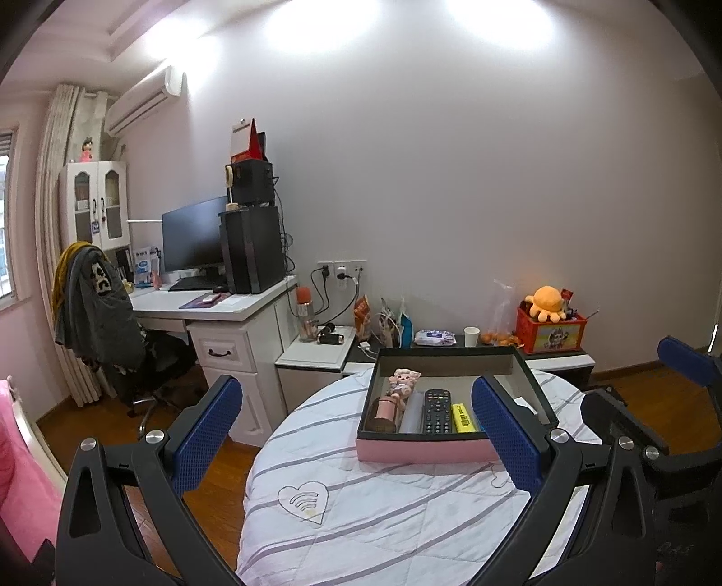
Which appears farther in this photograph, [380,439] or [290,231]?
[290,231]

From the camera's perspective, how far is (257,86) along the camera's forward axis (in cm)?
117.6

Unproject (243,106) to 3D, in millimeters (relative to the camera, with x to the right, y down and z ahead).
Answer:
(-630, -1083, 1223)

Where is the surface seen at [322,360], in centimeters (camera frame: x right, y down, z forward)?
(-13.6, 27.5, 115.8)

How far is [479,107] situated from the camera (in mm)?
1018

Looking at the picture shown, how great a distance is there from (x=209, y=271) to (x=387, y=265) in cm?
100.5

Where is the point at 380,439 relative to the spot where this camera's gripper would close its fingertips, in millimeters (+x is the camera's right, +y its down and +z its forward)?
(34, 150, 193)

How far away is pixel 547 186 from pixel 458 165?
48.2 cm

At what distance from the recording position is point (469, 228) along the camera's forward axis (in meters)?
1.201

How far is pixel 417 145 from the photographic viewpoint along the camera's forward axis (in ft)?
3.752

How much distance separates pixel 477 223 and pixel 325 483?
48.40 inches

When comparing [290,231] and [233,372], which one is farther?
[290,231]

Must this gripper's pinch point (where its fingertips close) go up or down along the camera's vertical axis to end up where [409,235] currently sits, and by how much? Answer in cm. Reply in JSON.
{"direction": "up", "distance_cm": 32.1}

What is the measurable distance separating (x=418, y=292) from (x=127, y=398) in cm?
164.5

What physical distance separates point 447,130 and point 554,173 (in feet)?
1.938

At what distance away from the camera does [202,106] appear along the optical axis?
1255 millimetres

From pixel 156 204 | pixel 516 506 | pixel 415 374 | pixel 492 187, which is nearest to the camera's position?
pixel 516 506

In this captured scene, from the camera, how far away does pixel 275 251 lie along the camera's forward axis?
4.139 feet

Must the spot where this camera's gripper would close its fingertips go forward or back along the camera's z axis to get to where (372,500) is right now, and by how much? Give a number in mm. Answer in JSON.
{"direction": "forward", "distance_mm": 139}

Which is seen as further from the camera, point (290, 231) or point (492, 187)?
point (290, 231)

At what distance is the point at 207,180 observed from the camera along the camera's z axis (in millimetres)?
1382

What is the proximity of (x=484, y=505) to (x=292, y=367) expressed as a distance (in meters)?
1.006

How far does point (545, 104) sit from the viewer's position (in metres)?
0.921

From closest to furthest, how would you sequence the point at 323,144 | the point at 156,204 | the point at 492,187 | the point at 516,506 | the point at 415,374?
the point at 516,506 → the point at 415,374 → the point at 492,187 → the point at 323,144 → the point at 156,204

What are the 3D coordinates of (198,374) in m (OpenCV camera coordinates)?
(-1.089, 0.547, 1.676)

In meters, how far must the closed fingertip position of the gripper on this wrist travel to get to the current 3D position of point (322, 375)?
1.044

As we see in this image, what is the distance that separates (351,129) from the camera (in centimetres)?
117.7
